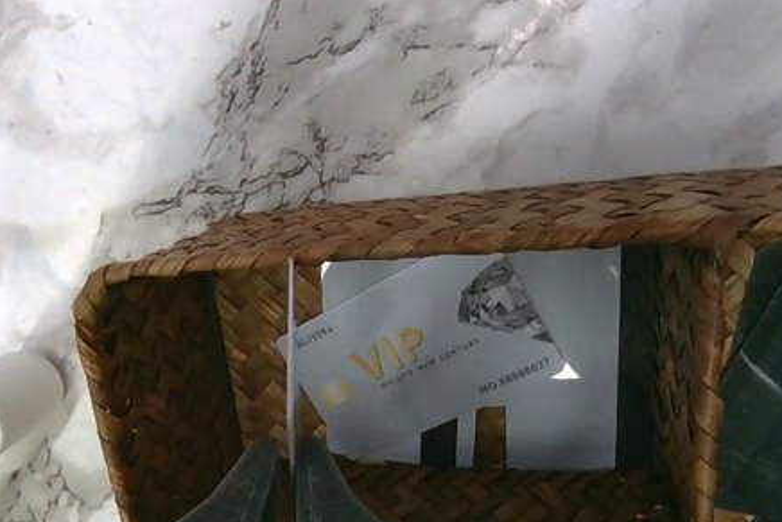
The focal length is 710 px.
Work out how far the gripper fingertips are from the woven basket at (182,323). Use a full sentence. The gap between the jaw tips and the woven basket is about 0.099 m.
